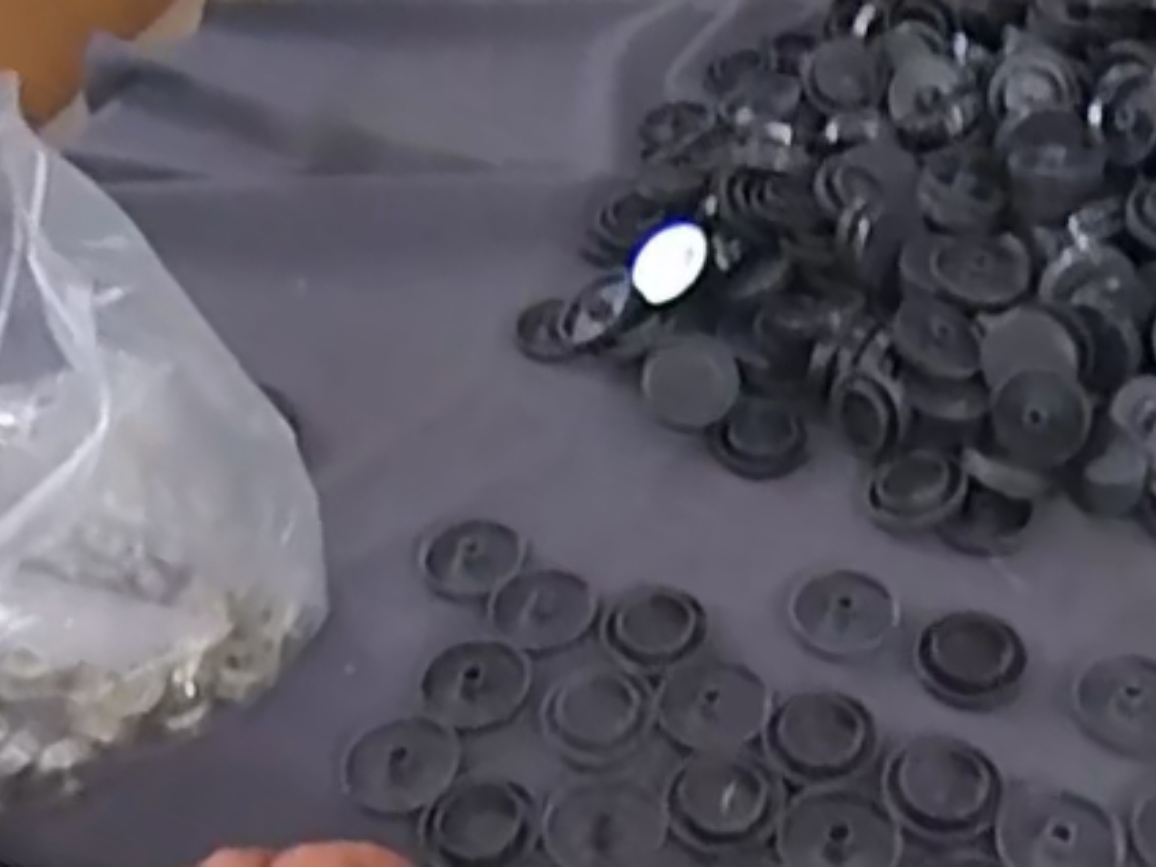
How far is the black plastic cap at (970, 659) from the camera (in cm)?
46.8
